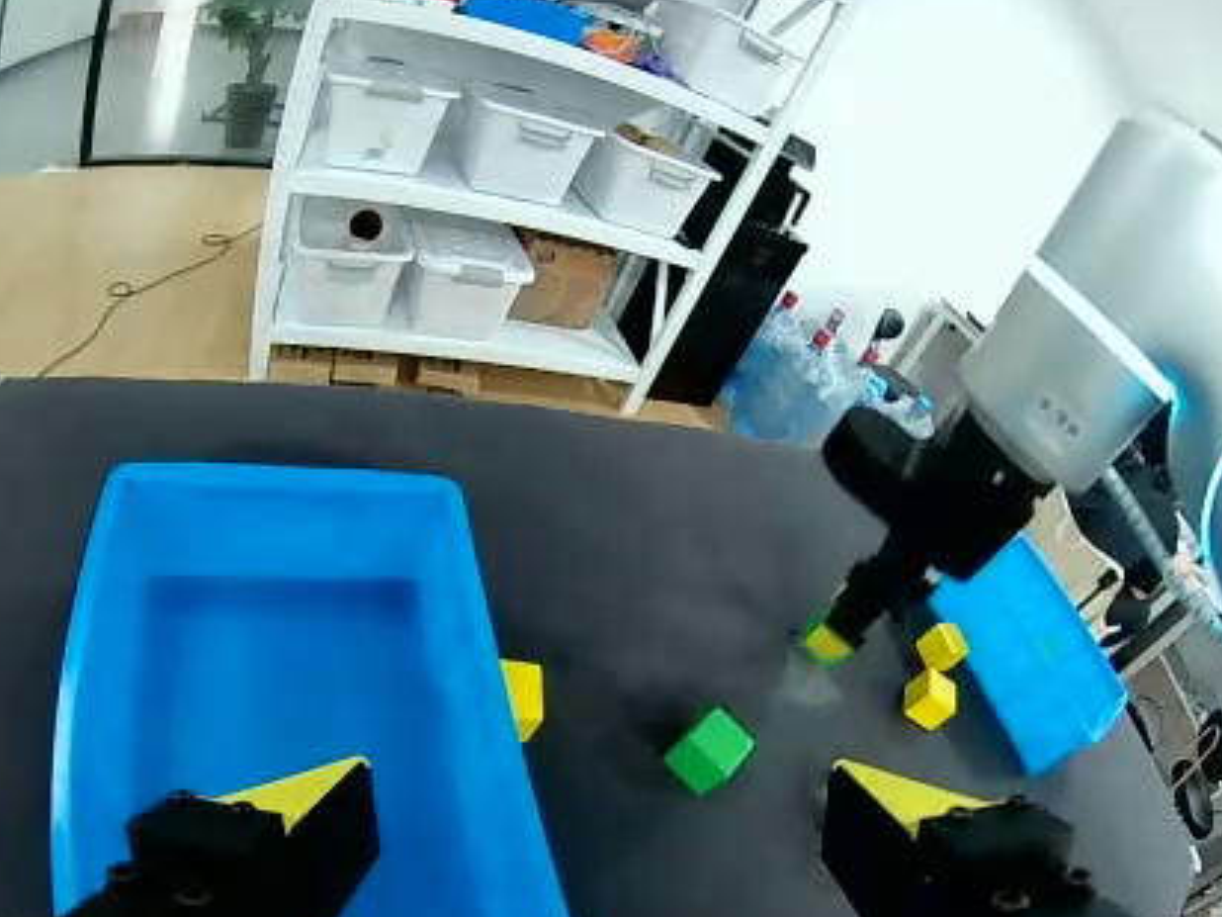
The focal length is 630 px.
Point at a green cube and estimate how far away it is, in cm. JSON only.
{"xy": [719, 743], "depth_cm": 30.5}
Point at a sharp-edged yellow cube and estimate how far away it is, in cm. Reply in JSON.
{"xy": [532, 698], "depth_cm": 29.1}
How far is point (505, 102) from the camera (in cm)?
116.7
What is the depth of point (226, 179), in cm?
197.8
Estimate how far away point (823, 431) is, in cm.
181.2
